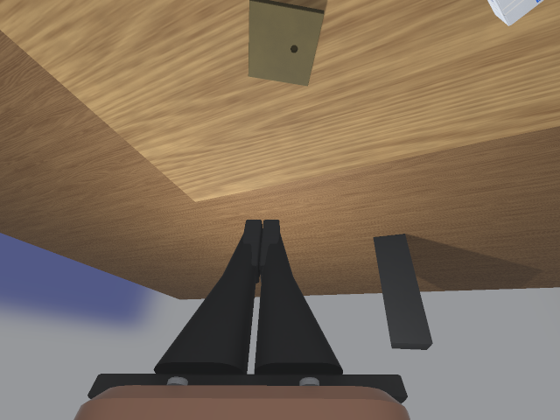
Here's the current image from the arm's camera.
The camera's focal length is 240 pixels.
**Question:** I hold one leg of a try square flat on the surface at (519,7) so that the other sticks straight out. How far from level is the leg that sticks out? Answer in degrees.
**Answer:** 90

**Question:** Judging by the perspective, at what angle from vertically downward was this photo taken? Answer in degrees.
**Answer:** 56

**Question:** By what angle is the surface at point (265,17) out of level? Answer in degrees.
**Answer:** 0

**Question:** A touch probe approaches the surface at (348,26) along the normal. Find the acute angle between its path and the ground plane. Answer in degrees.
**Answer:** 90

